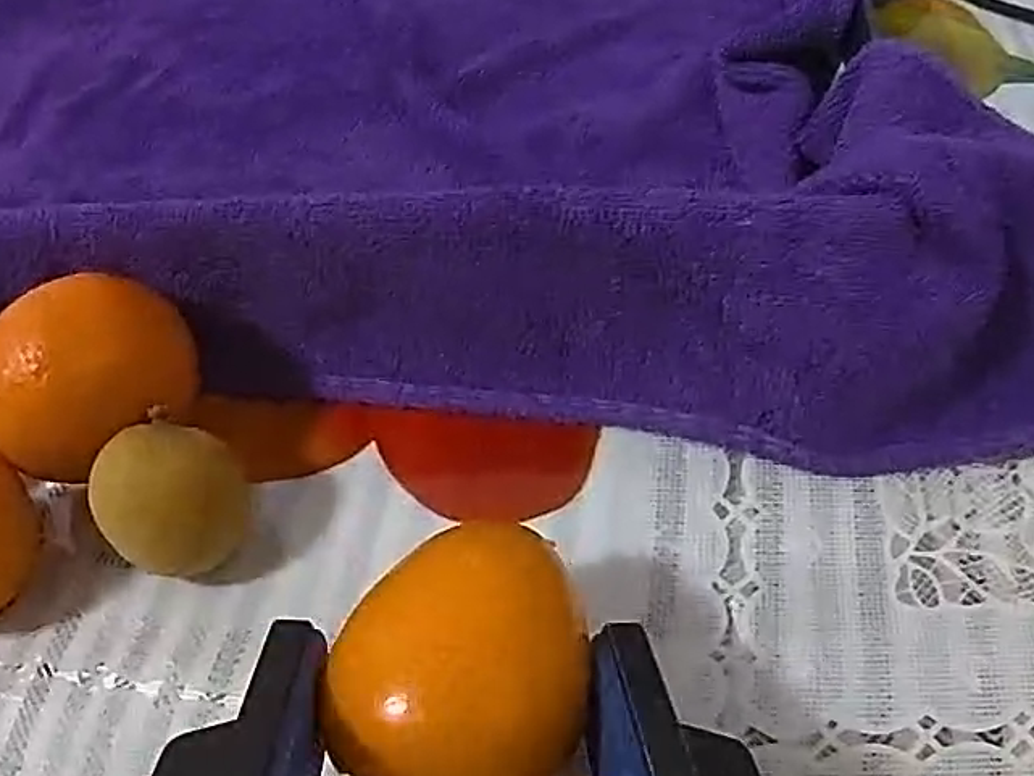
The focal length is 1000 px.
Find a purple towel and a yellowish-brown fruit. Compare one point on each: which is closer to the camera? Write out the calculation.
Purple towel: at (486, 126), depth ≈ 21.9 cm
Yellowish-brown fruit: at (163, 483), depth ≈ 14.7 cm
Comparison: 14.7 < 21.9
Answer: yellowish-brown fruit
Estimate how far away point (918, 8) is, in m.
0.244
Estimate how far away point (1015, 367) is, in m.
0.141
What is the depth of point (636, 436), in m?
0.161
